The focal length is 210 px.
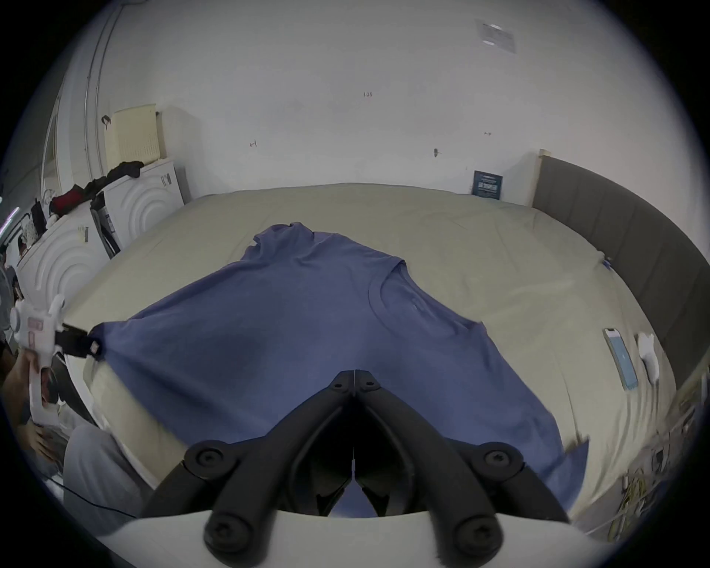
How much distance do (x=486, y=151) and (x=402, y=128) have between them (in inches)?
17.38

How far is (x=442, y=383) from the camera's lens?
0.675 feet

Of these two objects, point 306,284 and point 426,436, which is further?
point 306,284

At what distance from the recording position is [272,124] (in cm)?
84.2

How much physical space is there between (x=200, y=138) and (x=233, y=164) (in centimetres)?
33.4

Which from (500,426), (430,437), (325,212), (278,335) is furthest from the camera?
(325,212)

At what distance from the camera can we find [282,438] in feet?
0.178

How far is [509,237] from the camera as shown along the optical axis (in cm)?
47.0

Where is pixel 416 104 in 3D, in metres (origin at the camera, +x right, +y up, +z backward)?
(0.286, 0.842, -0.716)

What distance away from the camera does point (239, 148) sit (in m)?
0.929

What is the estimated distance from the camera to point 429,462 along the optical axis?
0.143 ft

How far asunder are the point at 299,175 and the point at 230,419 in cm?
113.5

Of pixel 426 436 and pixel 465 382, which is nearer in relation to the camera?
pixel 426 436

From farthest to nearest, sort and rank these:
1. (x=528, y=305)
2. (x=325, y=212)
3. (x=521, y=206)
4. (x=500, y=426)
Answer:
(x=521, y=206), (x=325, y=212), (x=528, y=305), (x=500, y=426)

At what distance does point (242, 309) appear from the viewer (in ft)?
0.967

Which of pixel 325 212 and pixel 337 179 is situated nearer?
pixel 325 212

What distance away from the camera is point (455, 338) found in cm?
25.1

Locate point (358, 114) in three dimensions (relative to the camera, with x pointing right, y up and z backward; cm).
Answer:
(1.6, 81.1, -78.8)

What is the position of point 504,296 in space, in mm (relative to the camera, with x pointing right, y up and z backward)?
(257, -20, -304)

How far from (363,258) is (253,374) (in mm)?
270

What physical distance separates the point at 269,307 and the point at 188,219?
77.3cm

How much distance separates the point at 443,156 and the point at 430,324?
96.3 centimetres

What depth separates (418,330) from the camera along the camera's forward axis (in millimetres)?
264
